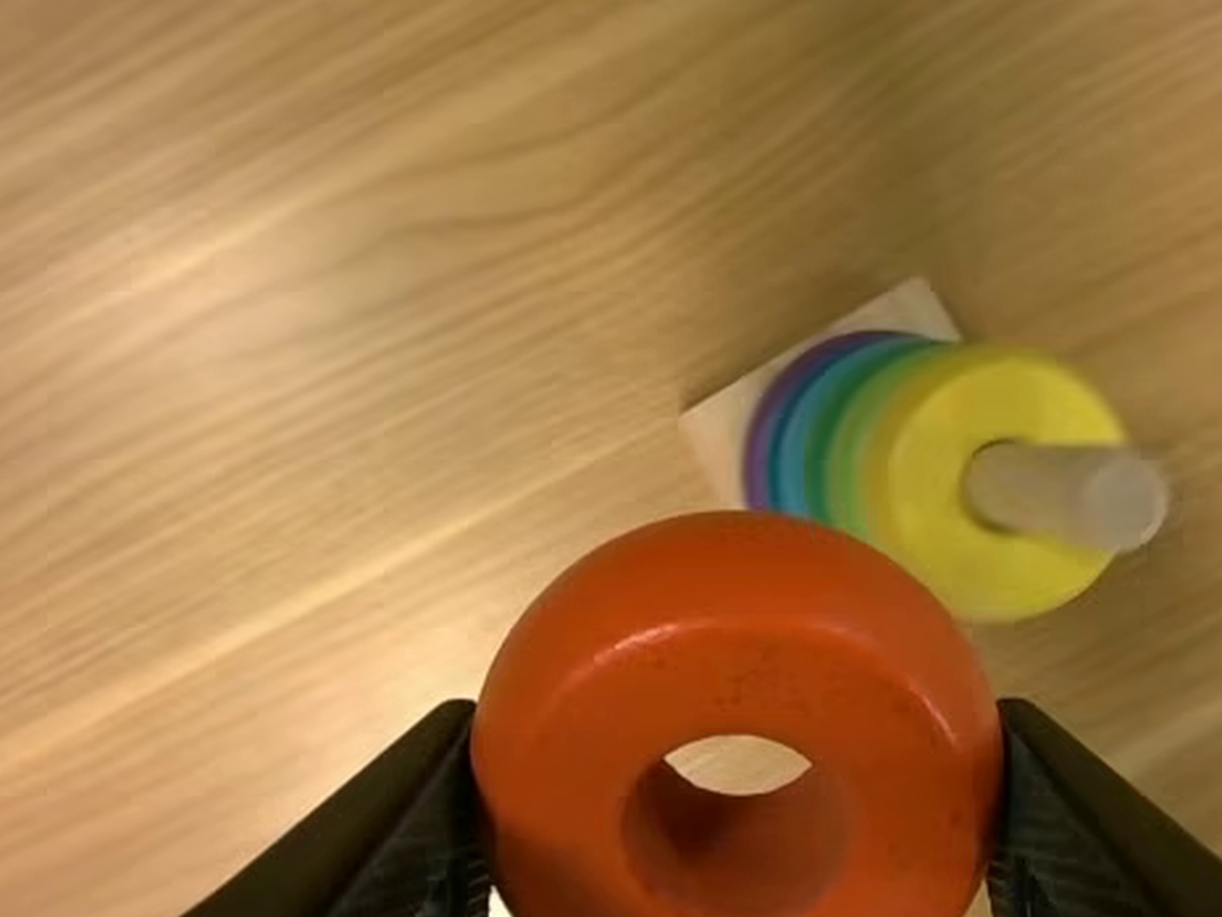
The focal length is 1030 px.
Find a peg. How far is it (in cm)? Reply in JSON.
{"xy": [1078, 492], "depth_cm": 15.2}
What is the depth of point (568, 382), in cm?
31.1
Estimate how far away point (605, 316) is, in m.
0.312
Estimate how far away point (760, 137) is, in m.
0.316
